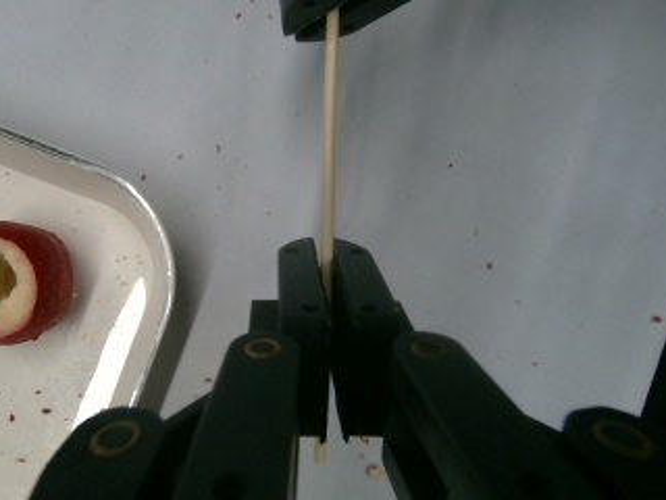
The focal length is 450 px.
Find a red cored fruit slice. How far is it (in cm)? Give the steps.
Location: (5, 271)
Edges: (2, 221), (2, 344)
Size in the image = 344 - 221 = 123 px
Real size ≈ 3.0 cm
Depth = focal length * real size / size in the image = 450 * 3.0 / 123 = 11.0 cm
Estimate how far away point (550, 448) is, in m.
0.049
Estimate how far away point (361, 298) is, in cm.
7.8
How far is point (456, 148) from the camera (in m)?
0.131
